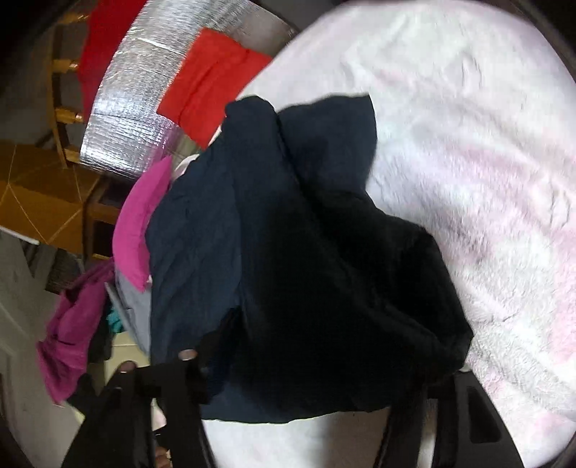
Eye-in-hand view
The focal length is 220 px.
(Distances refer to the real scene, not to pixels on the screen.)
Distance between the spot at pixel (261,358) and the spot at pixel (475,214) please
around 133 mm

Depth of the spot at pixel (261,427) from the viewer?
around 140 mm

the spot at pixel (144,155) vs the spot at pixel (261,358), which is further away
the spot at pixel (144,155)

